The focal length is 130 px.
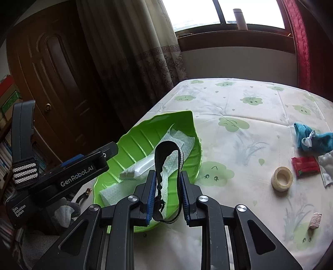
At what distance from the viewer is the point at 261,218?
0.109 meters

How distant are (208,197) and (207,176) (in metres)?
0.112

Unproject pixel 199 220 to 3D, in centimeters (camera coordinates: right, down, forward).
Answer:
(2.0, 4.8, 6.5)

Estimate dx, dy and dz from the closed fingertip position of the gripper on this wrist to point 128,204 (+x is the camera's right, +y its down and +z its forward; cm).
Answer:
(-2.6, 0.4, -5.7)

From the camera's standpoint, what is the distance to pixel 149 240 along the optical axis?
13.6cm

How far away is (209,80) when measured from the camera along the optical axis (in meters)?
0.449

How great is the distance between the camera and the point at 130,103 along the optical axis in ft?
3.539

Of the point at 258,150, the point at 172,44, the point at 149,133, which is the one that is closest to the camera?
the point at 258,150

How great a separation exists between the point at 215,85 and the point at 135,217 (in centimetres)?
44.6

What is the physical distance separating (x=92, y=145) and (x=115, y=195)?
1210mm

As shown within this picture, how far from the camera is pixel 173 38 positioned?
2.101 ft

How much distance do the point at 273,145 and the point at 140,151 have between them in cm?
26.3

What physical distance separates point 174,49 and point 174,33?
0.404ft

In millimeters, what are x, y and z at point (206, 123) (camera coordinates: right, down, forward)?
(87, -39, 270)

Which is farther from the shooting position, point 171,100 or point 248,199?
point 171,100

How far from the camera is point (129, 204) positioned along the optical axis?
7.3 centimetres

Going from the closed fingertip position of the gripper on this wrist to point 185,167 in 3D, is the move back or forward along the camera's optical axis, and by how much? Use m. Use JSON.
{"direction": "forward", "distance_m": 0.073}

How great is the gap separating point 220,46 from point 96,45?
0.959 m

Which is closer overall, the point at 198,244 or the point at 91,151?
the point at 198,244

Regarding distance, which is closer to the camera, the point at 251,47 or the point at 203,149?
the point at 203,149

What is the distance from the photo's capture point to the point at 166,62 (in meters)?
0.735

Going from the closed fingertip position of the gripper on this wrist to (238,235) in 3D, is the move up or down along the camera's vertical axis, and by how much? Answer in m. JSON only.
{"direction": "down", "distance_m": 0.016}

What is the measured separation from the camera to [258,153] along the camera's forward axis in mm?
176

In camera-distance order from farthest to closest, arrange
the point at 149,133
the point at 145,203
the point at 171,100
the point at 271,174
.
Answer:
the point at 171,100 → the point at 149,133 → the point at 271,174 → the point at 145,203

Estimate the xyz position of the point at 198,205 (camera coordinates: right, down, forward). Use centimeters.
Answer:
(2.1, 4.3, 7.5)

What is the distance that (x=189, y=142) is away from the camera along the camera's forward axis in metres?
0.227

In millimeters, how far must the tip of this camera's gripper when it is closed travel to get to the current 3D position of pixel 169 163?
79
